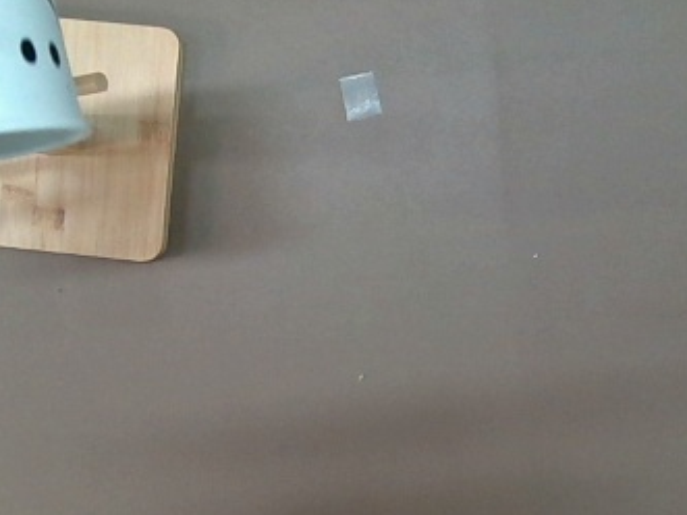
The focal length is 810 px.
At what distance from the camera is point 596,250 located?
543 millimetres

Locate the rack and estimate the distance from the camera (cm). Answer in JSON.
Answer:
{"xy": [125, 173], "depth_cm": 55.7}

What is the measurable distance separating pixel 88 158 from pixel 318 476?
27.1 cm

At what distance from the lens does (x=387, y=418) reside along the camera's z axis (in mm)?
555

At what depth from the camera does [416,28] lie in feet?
1.80

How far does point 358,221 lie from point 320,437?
15.2 cm

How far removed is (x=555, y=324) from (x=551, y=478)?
0.11 m

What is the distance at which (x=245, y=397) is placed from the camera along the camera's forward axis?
562mm

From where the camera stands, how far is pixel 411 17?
1.804 ft

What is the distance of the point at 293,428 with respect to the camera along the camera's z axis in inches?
22.03

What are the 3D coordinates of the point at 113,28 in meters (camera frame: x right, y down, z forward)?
(-0.155, -0.154, 0.555)

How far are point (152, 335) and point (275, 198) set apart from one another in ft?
0.42

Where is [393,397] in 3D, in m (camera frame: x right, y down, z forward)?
(0.035, 0.098, 0.554)

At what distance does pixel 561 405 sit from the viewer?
0.55 m

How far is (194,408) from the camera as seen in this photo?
1.852 ft
